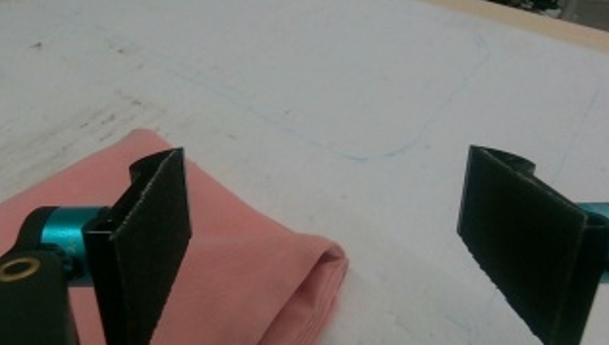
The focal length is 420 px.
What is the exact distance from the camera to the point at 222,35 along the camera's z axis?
334 millimetres

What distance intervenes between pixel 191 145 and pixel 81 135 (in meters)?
0.071

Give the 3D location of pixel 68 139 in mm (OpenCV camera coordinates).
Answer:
(-144, -20, 247)

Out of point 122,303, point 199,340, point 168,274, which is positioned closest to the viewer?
point 122,303

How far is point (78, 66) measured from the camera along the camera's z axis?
306 mm

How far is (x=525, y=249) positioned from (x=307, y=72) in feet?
0.758

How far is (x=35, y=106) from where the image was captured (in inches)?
10.69

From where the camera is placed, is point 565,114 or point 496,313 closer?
point 496,313

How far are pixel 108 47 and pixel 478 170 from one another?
0.316 meters

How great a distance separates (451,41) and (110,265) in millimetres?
311

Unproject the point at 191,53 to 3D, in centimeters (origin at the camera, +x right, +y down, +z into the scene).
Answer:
(-8.6, -9.1, 31.6)

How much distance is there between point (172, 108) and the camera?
0.267 metres

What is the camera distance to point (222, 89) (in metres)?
0.281

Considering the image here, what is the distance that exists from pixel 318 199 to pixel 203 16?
0.228 metres

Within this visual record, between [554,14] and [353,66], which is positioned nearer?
[353,66]

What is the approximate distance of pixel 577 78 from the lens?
0.286m

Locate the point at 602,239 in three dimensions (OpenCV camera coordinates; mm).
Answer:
(49, 11, 71)

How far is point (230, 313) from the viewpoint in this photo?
0.155m

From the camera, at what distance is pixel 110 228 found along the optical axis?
0.070 meters

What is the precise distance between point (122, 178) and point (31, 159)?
7.5 cm

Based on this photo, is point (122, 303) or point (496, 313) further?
point (496, 313)

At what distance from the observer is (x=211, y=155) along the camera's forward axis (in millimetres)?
237

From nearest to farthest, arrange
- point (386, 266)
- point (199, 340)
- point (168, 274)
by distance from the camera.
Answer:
1. point (168, 274)
2. point (199, 340)
3. point (386, 266)
